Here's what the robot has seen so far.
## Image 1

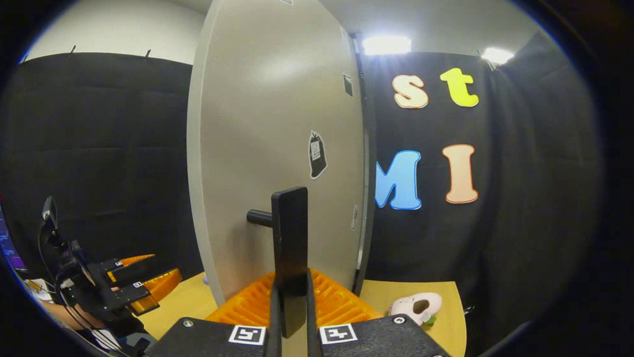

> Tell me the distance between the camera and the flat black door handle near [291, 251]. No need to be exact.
0.11 m
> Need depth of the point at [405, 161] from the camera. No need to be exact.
0.90 m
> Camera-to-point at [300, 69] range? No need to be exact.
0.18 m
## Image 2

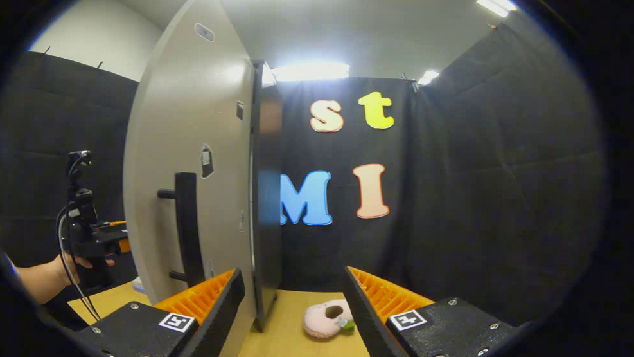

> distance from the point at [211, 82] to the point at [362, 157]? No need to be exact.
0.89 m
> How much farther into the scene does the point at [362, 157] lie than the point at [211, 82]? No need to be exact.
0.80 m
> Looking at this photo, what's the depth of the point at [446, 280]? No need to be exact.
0.62 m
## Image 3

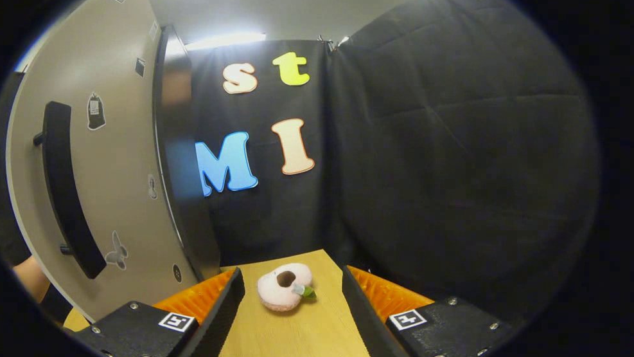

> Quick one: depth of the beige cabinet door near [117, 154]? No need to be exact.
0.18 m
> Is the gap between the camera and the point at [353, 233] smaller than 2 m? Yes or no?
Yes
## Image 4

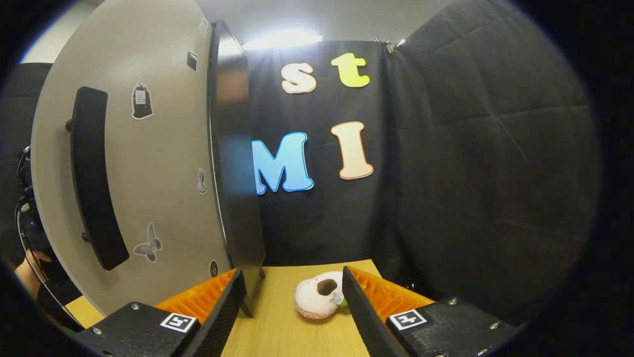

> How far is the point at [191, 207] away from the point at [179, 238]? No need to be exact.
0.07 m
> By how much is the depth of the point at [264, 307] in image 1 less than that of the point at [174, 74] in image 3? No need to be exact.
0.27 m
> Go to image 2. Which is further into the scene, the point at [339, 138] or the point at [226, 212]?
The point at [339, 138]
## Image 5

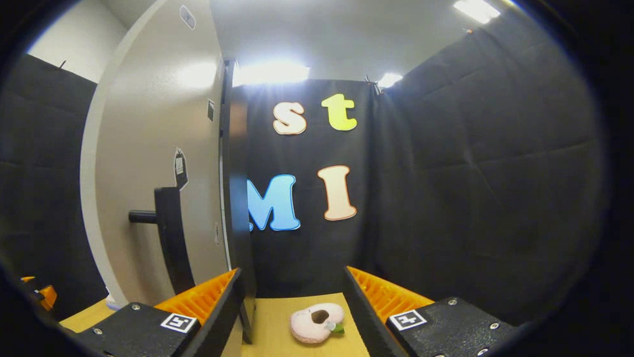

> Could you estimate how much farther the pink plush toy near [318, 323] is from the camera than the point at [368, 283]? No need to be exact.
0.34 m
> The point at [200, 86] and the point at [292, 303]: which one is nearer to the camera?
The point at [200, 86]
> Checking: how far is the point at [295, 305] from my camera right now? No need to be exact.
0.69 m
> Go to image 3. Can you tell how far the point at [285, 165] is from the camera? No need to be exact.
0.95 m
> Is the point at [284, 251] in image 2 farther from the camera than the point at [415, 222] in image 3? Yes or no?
Yes
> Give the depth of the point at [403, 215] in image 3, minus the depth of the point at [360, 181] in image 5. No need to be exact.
-0.29 m
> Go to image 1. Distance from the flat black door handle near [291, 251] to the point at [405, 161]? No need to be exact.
0.91 m
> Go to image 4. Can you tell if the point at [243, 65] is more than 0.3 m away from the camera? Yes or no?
Yes
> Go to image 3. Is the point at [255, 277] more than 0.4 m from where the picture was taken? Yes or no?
Yes
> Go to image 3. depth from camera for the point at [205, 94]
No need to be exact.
0.86 m
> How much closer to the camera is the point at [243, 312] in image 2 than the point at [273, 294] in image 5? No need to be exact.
0.51 m
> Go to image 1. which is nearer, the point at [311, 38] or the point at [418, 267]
The point at [311, 38]
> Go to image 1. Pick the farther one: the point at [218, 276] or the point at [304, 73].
The point at [304, 73]
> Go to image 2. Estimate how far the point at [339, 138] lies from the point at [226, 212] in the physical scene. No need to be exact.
0.87 m
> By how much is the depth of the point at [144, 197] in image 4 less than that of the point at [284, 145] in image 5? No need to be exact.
0.88 m
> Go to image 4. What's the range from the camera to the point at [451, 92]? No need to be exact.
0.62 m
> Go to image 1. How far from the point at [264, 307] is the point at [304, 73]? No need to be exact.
0.23 m
